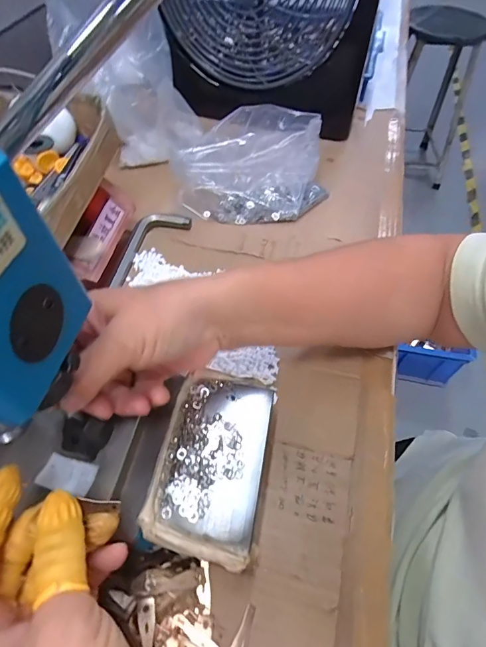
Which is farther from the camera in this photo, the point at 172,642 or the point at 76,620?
the point at 172,642

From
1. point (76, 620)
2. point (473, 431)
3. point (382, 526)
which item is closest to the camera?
point (76, 620)

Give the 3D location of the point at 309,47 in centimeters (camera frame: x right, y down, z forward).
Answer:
(8.2, -34.2, 47.6)

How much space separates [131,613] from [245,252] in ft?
1.062

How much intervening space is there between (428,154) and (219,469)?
5.946 ft

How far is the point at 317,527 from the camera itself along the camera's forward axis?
10.59 inches

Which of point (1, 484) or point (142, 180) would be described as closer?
point (1, 484)

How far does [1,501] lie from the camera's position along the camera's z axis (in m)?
0.176

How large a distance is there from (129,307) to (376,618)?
254mm

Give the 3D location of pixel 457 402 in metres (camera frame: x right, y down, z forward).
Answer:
(0.582, 0.213, 1.045)

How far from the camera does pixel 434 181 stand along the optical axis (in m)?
1.619

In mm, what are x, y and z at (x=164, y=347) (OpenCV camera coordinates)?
(-44, 13, 217)

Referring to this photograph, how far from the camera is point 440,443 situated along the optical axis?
0.443 metres

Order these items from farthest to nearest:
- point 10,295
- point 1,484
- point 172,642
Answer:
point 172,642
point 1,484
point 10,295

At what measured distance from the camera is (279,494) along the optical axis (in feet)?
0.925

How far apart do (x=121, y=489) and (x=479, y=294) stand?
274mm

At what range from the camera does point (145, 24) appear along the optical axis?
0.416 m

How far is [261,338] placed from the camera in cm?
26.4

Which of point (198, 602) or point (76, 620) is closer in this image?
point (76, 620)

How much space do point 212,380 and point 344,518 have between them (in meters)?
0.136

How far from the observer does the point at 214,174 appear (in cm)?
41.6

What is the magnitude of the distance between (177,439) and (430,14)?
1673mm

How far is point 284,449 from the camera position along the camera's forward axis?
0.301 meters
